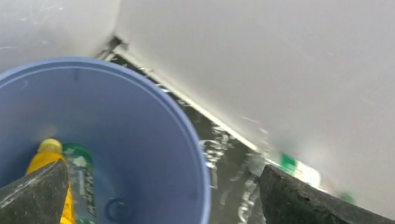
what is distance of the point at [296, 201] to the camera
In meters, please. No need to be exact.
The camera is 0.10 meters from the point at [296, 201].
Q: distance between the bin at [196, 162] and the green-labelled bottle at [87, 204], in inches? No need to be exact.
That's roughly 7 inches.
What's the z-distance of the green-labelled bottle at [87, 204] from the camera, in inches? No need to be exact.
17 inches or so.
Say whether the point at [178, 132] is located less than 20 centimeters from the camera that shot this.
no
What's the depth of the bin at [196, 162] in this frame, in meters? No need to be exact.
Roughly 0.36 meters.
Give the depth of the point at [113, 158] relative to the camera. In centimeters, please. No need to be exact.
The depth is 51 centimeters.
